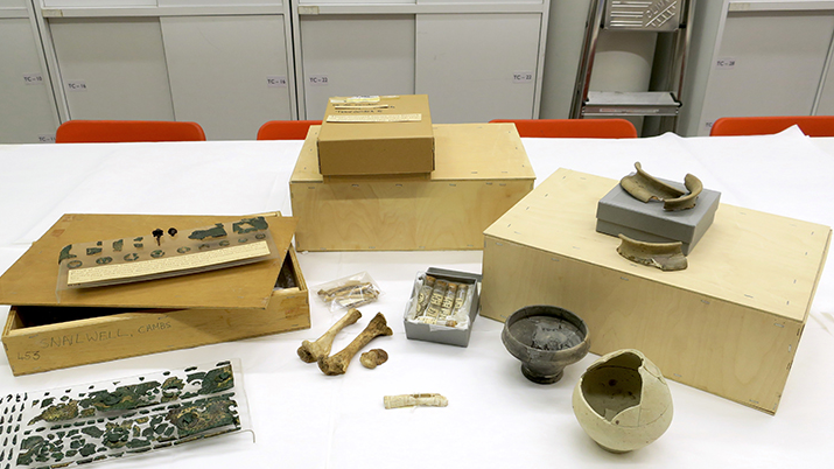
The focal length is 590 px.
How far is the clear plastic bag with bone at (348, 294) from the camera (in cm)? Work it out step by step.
Opposite edges: (321, 300), (375, 283)
Actual size: about 12.2 cm
Size in pixels = sqrt((375 - 321)^2 + (300 - 283)^2) = 57 px
Depth = focal length * actual size / size in pixels = 590 * 12.2 / 57 = 126.3 cm
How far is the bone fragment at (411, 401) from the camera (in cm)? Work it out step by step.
Opposite edges: (383, 402), (447, 399)
Actual size: about 10.6 cm
Size in pixels = sqrt((447 - 383)^2 + (402 - 399)^2) = 64 px
Depth = focal length * actual size / size in pixels = 590 * 10.6 / 64 = 97.7 cm
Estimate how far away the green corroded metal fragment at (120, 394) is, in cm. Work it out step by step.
Opposite edges: (80, 405), (160, 391)
Actual size: about 13.1 cm
Size in pixels = sqrt((160 - 80)^2 + (405 - 391)^2) = 81 px
Depth = focal length * actual size / size in pixels = 590 * 13.1 / 81 = 95.4 cm
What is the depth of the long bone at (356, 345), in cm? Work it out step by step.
Opposite edges: (322, 373), (386, 322)
Actual size: about 14.8 cm
Size in pixels = sqrt((386 - 322)^2 + (373 - 322)^2) = 82 px
Depth = focal length * actual size / size in pixels = 590 * 14.8 / 82 = 106.5 cm
